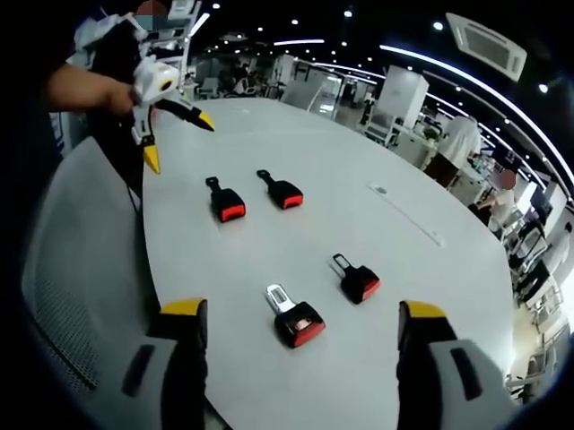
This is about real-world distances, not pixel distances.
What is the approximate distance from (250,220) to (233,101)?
143.8 cm

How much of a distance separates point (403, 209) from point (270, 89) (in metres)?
5.78

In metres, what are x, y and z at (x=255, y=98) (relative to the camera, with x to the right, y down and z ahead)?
(-0.367, -1.172, 1.553)

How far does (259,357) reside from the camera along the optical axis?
0.17 meters

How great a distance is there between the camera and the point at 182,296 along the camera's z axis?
203 mm

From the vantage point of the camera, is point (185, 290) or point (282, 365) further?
point (185, 290)

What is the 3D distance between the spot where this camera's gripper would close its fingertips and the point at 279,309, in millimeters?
114

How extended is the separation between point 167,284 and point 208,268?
6.7 cm

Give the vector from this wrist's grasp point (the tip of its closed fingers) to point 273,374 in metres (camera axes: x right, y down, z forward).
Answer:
(-0.025, 0.113, 0.033)

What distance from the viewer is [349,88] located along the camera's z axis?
15.804 feet

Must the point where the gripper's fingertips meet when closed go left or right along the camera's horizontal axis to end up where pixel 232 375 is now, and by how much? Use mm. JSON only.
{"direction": "left", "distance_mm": 70}

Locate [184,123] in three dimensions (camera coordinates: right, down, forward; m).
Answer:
(-0.527, -0.468, 0.725)

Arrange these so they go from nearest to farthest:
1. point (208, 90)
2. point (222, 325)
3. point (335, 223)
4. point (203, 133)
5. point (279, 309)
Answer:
point (222, 325) → point (279, 309) → point (335, 223) → point (203, 133) → point (208, 90)

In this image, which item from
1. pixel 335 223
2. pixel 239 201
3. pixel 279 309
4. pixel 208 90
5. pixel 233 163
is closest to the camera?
pixel 279 309

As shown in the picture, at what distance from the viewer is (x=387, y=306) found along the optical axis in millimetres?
250

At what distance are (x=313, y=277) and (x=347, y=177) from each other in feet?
1.23

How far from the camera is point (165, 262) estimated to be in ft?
0.76

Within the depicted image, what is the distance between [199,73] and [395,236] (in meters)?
6.06

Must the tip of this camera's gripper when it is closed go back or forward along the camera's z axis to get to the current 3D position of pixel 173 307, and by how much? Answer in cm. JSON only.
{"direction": "back", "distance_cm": 3.8}

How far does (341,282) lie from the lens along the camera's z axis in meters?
0.27

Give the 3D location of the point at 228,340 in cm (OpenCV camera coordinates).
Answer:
(-7.5, 14.1, 17.9)

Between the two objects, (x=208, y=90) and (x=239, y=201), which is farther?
(x=208, y=90)

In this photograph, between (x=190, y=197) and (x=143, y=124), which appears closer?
(x=143, y=124)

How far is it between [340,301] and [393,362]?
128 millimetres

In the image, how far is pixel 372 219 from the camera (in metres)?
0.41

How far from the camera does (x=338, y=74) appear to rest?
15.383 feet

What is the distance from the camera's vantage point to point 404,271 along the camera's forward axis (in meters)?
0.31
